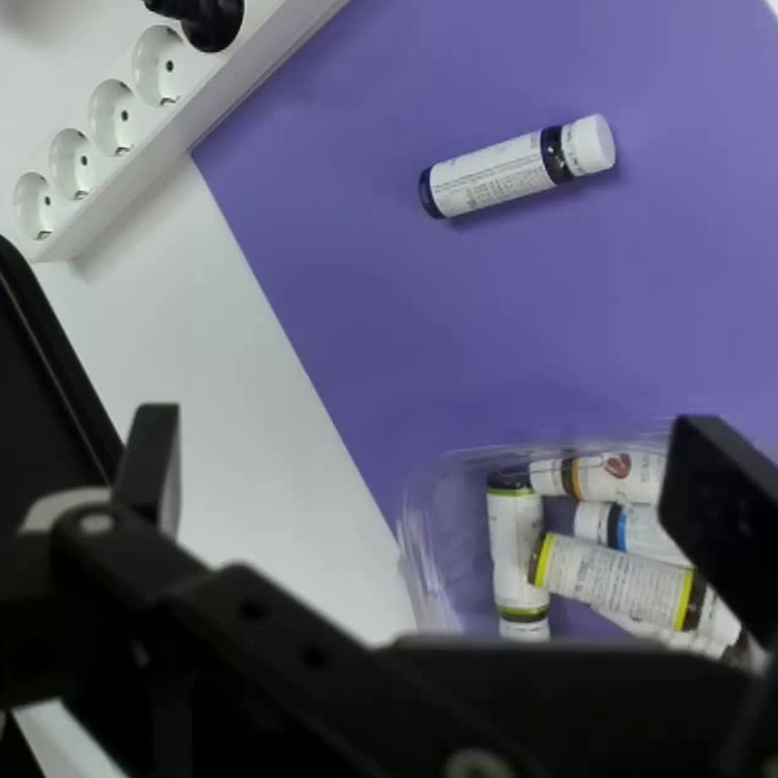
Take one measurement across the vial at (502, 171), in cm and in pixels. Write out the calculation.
True size ≈ 8.1 cm
Opposite edges: (420, 199), (612, 136)
Size in pixels = √((612 − 420)² + (199 − 136)²) = 202 px
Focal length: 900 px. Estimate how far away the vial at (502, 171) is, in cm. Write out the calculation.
Depth = focal length × true size / size in pixels = 900 × 8.1 / 202 = 36.1 cm
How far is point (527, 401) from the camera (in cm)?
41.0
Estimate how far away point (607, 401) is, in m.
0.389
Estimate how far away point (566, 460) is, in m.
0.386
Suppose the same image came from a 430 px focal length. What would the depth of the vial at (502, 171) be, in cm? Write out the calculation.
Depth = focal length × true size / size in pixels = 430 × 8.1 / 202 = 17.2 cm
